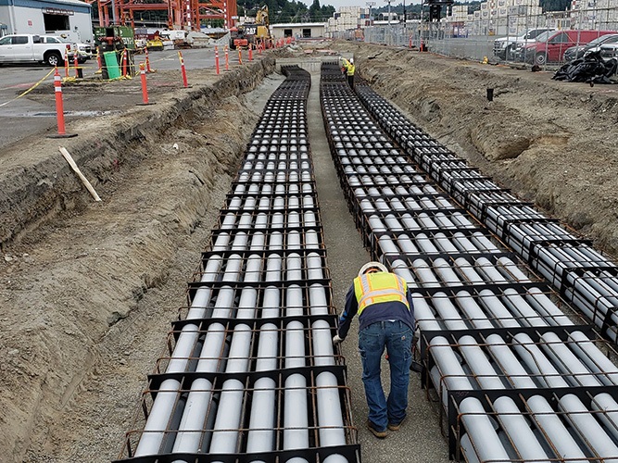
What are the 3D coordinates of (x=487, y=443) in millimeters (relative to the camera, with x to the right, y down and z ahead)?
(1509, 1785, 4685)

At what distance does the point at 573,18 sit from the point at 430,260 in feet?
77.1

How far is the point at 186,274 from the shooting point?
949cm

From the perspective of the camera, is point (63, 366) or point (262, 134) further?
point (262, 134)

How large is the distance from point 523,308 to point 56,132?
10428mm

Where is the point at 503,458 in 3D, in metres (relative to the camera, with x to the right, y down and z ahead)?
(1.58, 1.84, 4.50)

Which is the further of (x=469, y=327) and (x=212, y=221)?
(x=212, y=221)

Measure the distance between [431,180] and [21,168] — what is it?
8.66 meters

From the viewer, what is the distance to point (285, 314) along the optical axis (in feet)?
22.6

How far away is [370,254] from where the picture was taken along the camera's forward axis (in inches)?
403

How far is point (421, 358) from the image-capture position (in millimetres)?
6307

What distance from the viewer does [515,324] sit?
6.59 m

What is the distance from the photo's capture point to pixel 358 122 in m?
20.4

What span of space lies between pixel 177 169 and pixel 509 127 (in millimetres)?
9695

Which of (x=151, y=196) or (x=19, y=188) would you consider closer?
(x=19, y=188)

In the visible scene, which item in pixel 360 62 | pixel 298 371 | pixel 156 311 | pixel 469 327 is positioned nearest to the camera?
pixel 298 371

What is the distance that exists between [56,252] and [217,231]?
2.55m

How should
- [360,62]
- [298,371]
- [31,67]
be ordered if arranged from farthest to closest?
[360,62] → [31,67] → [298,371]

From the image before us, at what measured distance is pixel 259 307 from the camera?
6.94 meters

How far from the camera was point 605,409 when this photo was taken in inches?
199

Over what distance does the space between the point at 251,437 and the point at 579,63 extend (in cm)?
2095

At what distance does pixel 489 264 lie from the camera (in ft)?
26.7

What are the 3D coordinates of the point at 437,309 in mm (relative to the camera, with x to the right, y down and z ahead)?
(1606, 976, 6927)
